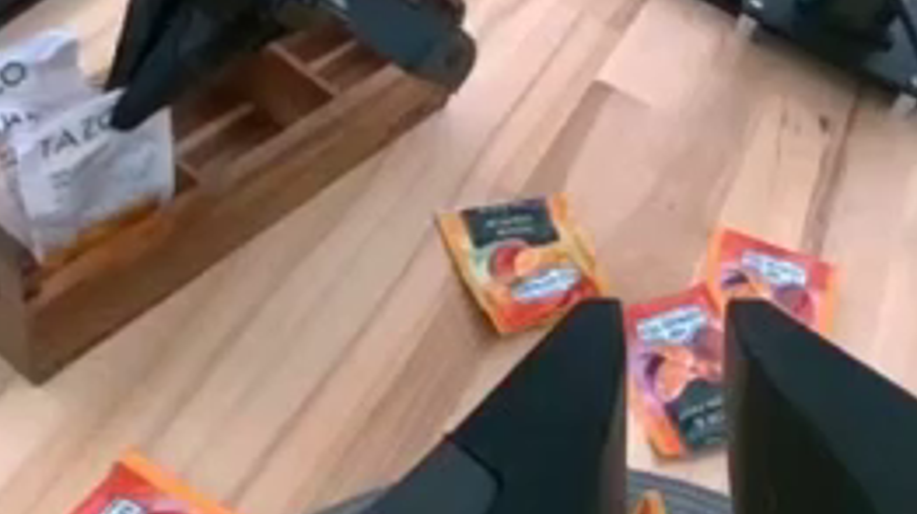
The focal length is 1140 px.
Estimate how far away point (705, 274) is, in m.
0.546
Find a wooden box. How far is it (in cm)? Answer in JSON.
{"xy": [313, 103], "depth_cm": 50.0}
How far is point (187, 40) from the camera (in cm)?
39.4
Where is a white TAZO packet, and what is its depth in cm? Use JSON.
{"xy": [96, 173], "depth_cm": 42.7}
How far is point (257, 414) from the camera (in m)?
0.430
